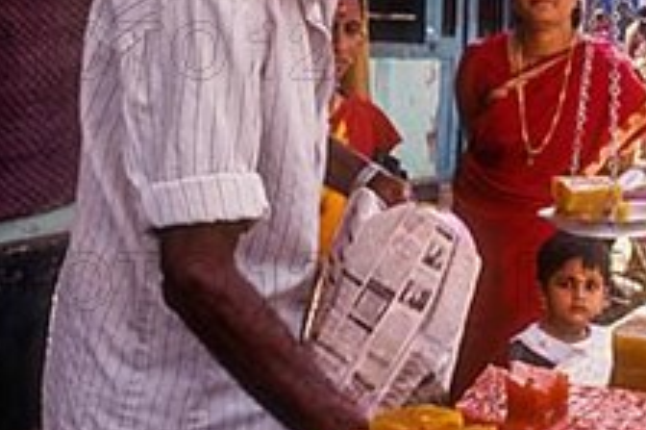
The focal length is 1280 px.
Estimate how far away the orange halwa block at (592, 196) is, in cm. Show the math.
Edge pixels: (553, 197), (624, 199)
Physical span ~ 17.3 cm
Span in pixels = sqrt((624 - 553)**2 + (199 - 197)**2) = 71 px
Depth = focal length * physical span / span in pixels = 1280 * 17.3 / 71 = 311.9 cm
